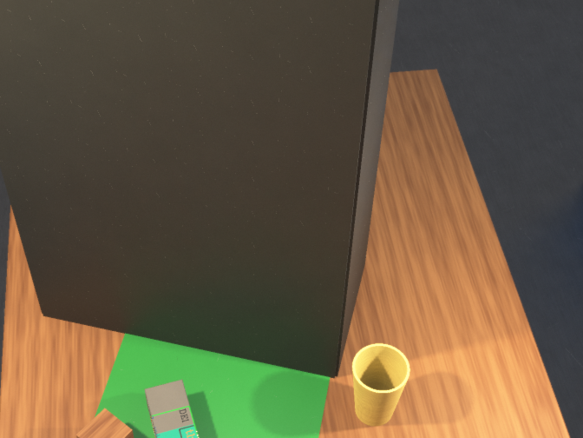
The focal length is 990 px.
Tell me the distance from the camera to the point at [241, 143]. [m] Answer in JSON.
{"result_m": 0.98}
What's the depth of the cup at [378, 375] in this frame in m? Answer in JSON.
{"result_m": 1.22}
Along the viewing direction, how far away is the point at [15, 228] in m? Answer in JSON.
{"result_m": 1.41}
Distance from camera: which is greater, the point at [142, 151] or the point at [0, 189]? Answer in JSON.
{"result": "point at [0, 189]"}
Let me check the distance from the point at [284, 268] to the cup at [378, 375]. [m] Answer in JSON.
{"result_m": 0.21}
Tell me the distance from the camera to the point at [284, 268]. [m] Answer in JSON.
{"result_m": 1.11}
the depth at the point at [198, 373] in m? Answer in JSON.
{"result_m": 1.26}
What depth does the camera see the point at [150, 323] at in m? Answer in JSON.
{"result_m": 1.26}
